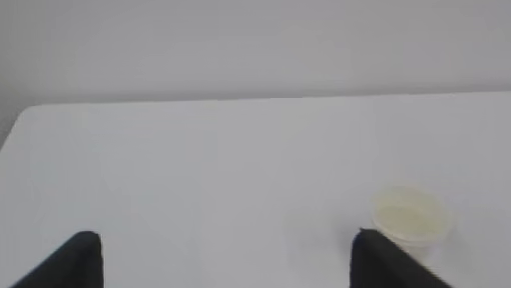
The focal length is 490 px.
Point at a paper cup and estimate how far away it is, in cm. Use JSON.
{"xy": [409, 219], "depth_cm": 47.5}
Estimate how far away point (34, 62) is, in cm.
73.7
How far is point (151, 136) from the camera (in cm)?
69.1
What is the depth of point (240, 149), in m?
0.661
